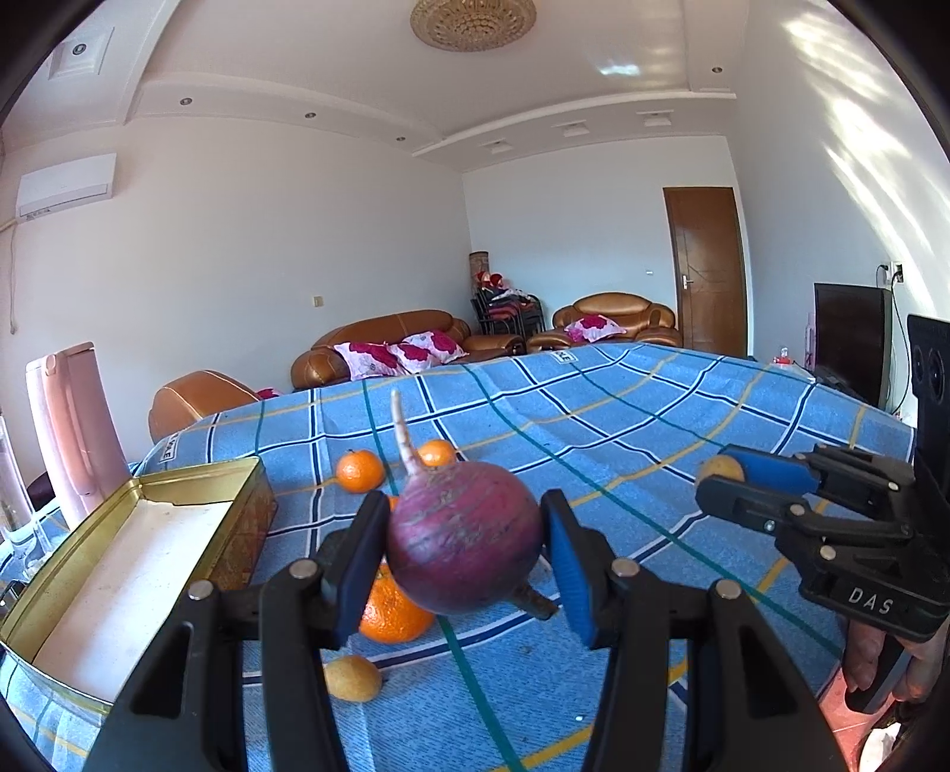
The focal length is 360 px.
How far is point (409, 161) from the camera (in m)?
3.490
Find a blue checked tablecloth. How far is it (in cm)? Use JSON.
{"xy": [593, 428], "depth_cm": 40.0}
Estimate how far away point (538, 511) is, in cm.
10.9
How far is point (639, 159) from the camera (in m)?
3.187
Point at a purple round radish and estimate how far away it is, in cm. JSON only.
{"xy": [464, 538], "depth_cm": 9.2}
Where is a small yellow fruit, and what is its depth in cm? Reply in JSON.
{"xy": [354, 677], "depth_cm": 12.3}
